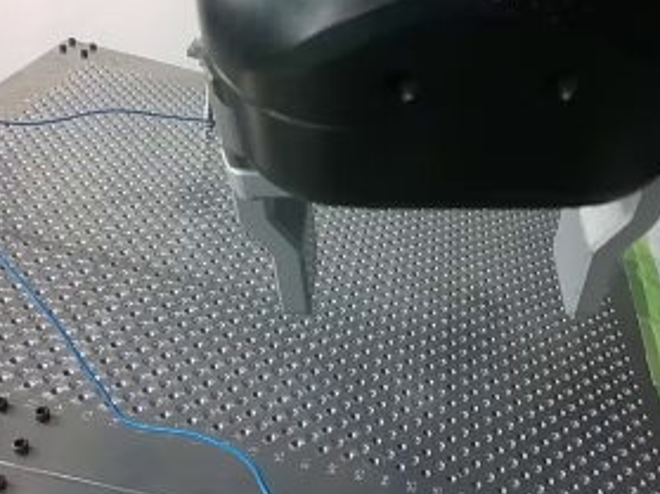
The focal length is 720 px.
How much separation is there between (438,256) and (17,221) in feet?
1.392

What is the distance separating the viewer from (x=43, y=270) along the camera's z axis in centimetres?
65.2

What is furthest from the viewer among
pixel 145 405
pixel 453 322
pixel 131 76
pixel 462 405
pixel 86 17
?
pixel 86 17

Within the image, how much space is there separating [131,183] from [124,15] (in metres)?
0.889

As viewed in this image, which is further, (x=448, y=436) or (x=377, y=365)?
(x=377, y=365)

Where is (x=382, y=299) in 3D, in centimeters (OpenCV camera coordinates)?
(5.2, 5.2, 71.0)

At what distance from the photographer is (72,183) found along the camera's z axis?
0.776 meters

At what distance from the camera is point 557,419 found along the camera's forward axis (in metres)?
0.610

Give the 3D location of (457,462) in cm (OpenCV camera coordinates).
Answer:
(10.0, 16.8, 55.3)

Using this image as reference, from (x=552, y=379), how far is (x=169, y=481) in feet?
1.161

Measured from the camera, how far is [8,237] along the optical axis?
68.1 centimetres

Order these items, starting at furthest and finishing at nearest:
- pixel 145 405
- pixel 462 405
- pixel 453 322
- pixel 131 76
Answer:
pixel 131 76 > pixel 453 322 > pixel 462 405 > pixel 145 405

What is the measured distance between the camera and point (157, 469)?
502mm

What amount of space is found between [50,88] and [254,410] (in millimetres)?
583

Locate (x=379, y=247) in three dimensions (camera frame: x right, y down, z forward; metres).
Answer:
(0.054, 0.000, 0.786)

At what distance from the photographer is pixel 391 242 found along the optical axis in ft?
2.621

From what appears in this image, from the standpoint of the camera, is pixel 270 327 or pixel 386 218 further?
pixel 386 218

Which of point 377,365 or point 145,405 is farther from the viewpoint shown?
point 377,365

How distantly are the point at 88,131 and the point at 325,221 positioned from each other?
30.4 centimetres

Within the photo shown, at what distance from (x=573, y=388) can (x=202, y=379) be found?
0.334 m

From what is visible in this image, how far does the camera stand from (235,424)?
21.52 inches

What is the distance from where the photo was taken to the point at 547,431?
1.959 ft

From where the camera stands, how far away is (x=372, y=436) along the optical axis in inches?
22.02
